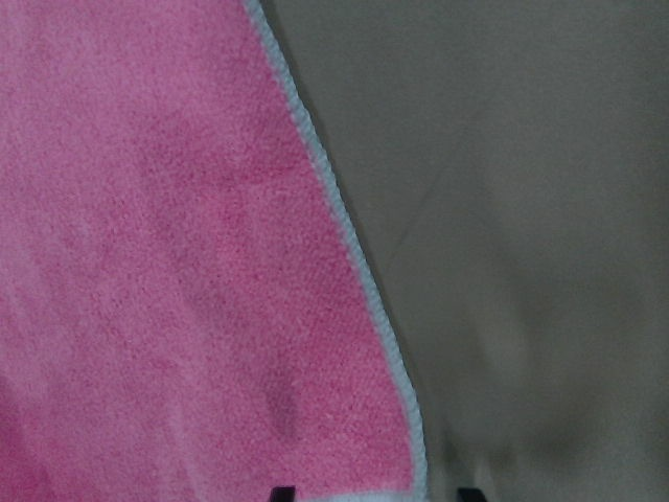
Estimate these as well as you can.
How much distance separates the camera from the surface at (440,23)?
A. 0.07 m B. 0.25 m C. 0.13 m D. 0.04 m
C.
Quick one: depth of the surface at (532,213)?
A. 0.13 m B. 0.06 m C. 0.29 m D. 0.63 m
A.
depth from camera for the surface at (163,379)
A. 0.11 m B. 0.03 m C. 0.06 m D. 0.20 m
D.
Between the surface at (47,364) and the surface at (257,71), which is further from where the shot was taken?
A. the surface at (257,71) B. the surface at (47,364)
B.
The surface at (522,225) — depth?
A. 0.14 m B. 0.08 m C. 0.24 m
A.
The surface at (532,213) to the surface at (440,23), how far?
A. 0.06 m B. 0.04 m C. 0.03 m
A.
The surface at (77,186) — depth?
A. 0.20 m B. 0.11 m
A.
Straight-line distance, the surface at (47,364) to the surface at (77,186)?
A. 0.05 m B. 0.09 m
B.
